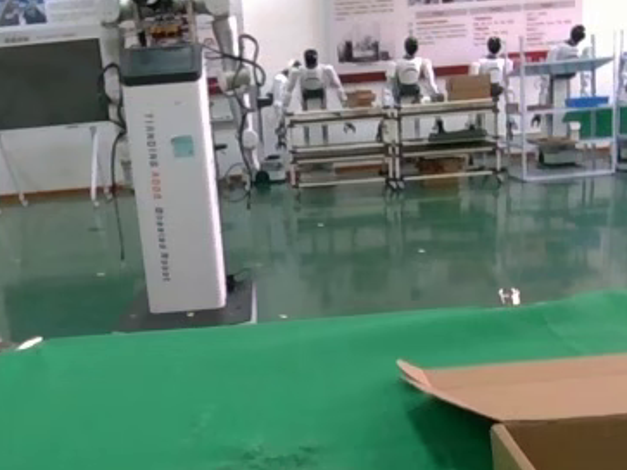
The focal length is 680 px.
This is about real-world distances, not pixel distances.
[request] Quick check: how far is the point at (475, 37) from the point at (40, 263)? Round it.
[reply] 4.5m
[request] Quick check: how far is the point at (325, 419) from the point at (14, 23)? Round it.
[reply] 6.7m
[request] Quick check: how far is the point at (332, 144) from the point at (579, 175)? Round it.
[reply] 2.1m
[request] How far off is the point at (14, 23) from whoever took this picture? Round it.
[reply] 6.3m
